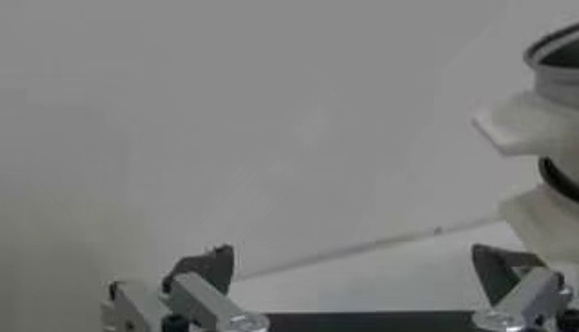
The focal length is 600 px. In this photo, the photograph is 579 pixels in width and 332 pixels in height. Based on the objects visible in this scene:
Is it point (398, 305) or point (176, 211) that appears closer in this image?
point (398, 305)

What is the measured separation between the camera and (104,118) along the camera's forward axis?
68.9cm

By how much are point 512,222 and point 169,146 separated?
435mm

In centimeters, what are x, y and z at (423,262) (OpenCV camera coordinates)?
(14.2, 10.1, 63.3)

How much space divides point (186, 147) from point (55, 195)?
17.0 cm

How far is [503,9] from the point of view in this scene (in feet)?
1.991

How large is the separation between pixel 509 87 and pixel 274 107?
0.843 feet

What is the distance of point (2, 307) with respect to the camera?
0.767 meters

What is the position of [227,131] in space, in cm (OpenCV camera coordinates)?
(-6.9, -4.0, 67.7)

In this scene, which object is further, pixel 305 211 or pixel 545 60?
pixel 305 211

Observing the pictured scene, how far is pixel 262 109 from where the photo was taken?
26.21 inches

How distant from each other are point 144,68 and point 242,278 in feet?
0.880

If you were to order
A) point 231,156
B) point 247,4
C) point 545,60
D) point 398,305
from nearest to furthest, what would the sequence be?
point 545,60
point 398,305
point 247,4
point 231,156

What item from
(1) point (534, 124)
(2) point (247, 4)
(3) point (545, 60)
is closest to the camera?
(1) point (534, 124)

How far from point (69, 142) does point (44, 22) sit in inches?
5.42

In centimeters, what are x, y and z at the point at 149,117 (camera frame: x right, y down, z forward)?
(-15.8, -5.6, 68.3)

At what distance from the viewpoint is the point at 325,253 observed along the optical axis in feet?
2.310

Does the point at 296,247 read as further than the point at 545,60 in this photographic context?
Yes

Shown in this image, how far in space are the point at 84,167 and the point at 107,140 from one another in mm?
45

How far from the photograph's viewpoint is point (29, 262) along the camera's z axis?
2.451 ft

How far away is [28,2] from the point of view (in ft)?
2.176

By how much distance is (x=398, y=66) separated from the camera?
0.636m

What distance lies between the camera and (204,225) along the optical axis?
0.711 meters
